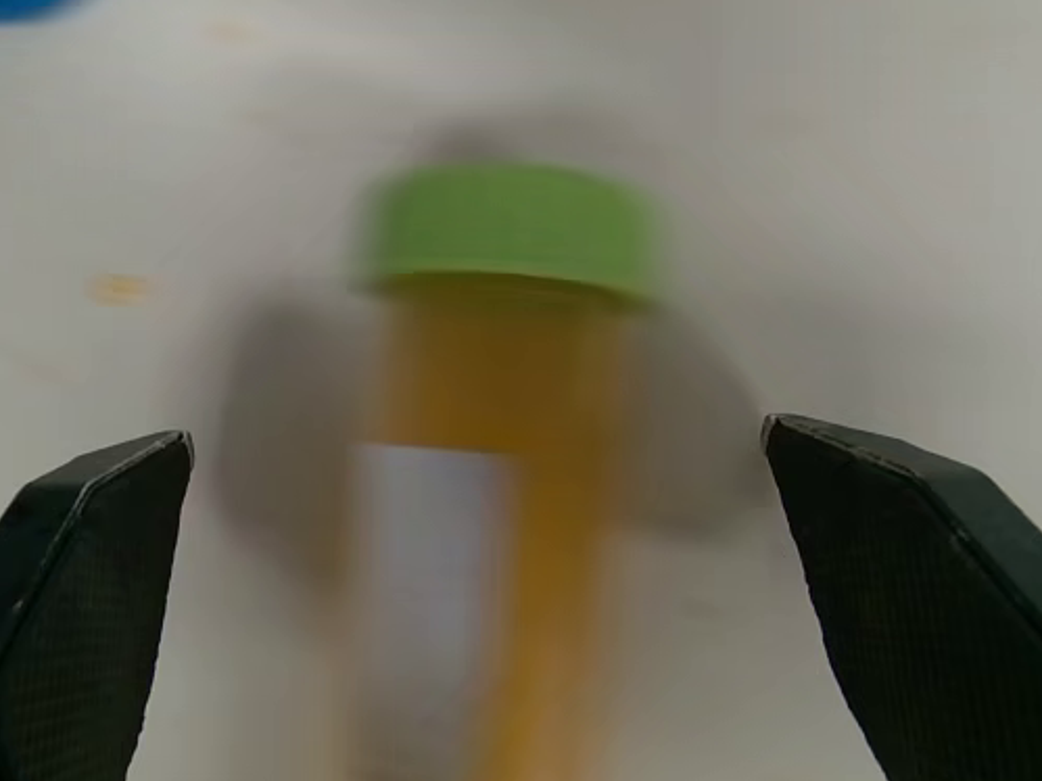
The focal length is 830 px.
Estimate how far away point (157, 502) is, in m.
0.09
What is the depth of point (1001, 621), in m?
0.06
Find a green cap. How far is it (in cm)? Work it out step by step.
Pixel: (546, 222)
Edges: (508, 274), (515, 164)
Size in pixels = sqrt((515 - 508)^2 + (274 - 164)^2) = 110 px
Physical size ≈ 1.2 cm
Distance = focal length * physical size / size in pixels = 830 * 1.2 / 110 = 9.1 cm
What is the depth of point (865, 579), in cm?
7.9
